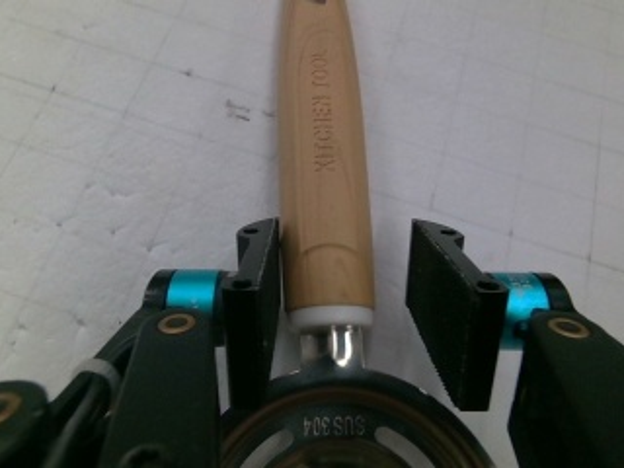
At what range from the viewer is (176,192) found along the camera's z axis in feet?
0.39

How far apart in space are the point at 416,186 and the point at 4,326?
11.5 cm

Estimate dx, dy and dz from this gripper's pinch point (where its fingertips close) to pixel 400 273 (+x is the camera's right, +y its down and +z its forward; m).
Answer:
(0.017, 0.003, 0.002)

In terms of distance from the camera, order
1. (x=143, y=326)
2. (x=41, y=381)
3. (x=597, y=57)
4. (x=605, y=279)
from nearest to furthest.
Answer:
1. (x=143, y=326)
2. (x=41, y=381)
3. (x=605, y=279)
4. (x=597, y=57)

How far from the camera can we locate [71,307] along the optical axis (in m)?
0.11

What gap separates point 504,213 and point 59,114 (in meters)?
0.13

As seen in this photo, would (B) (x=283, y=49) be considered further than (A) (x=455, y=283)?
Yes

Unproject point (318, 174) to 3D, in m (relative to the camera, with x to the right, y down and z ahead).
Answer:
(0.001, -0.013, 0.095)

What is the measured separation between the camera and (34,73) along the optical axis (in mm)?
126

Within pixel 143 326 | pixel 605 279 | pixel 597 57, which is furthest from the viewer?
pixel 597 57

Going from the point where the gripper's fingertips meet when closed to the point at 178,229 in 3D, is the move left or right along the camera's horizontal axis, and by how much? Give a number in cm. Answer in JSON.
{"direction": "left", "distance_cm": 4.4}

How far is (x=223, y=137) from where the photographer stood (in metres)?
0.12

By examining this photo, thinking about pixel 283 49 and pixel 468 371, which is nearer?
pixel 468 371

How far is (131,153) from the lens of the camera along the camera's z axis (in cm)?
12.1

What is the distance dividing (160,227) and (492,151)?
10.1 centimetres

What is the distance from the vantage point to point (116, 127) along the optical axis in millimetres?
123

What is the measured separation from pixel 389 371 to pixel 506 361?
0.03 meters

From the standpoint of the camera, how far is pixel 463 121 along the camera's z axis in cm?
13.4

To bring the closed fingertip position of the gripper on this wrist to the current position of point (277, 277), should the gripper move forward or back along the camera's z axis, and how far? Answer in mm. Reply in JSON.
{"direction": "back", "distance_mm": 22}

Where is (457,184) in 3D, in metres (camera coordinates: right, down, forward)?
(0.043, -0.015, 0.126)

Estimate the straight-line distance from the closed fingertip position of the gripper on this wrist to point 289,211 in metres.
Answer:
0.03

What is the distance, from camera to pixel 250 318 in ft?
0.23

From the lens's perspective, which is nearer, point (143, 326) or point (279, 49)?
point (143, 326)

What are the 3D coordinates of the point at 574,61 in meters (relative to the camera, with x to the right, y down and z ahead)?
(0.089, -0.059, 0.145)

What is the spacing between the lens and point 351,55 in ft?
0.39

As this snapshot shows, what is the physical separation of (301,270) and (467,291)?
0.112ft

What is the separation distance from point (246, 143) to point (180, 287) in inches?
2.40
